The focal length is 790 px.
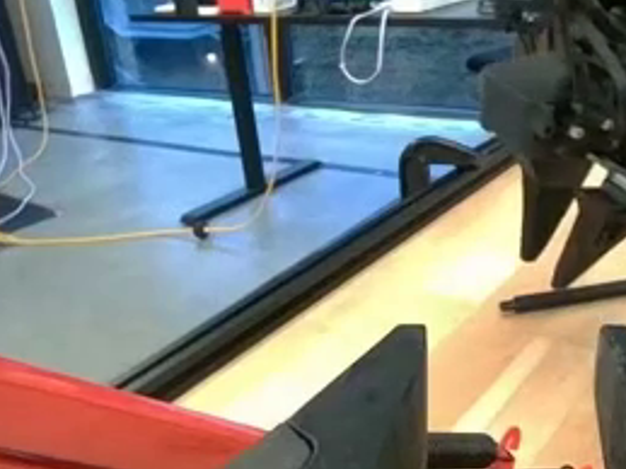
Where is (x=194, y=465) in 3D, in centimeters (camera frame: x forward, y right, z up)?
(13.3, -1.9, -3.8)

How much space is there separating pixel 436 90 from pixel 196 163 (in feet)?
3.665

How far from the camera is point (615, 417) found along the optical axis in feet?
0.296

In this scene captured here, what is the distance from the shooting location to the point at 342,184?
3224 mm

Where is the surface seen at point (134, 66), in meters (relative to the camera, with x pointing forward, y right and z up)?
(4.539, -0.975, 0.938)

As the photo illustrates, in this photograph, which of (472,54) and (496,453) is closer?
(496,453)

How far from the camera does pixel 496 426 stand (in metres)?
0.363

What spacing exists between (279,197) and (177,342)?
2746 mm

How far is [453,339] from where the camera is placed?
0.445 meters

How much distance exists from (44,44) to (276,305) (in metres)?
4.321

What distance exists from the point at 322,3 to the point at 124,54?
7.868 ft

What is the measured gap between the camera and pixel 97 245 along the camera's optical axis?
2.911 m

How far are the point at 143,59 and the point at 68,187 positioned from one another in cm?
128.5

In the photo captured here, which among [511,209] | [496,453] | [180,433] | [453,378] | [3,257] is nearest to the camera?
[180,433]

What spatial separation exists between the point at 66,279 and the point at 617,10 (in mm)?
2507

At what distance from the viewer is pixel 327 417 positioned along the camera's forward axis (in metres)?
0.076

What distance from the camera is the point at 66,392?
4.69 inches

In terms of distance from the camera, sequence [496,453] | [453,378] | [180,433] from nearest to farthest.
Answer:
[180,433] → [496,453] → [453,378]

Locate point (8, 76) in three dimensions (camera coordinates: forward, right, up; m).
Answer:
(4.329, -1.563, 0.827)

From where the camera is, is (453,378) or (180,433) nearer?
(180,433)

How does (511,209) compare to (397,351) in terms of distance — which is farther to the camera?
(511,209)

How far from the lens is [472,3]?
1.989 metres

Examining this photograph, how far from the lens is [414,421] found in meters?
0.086
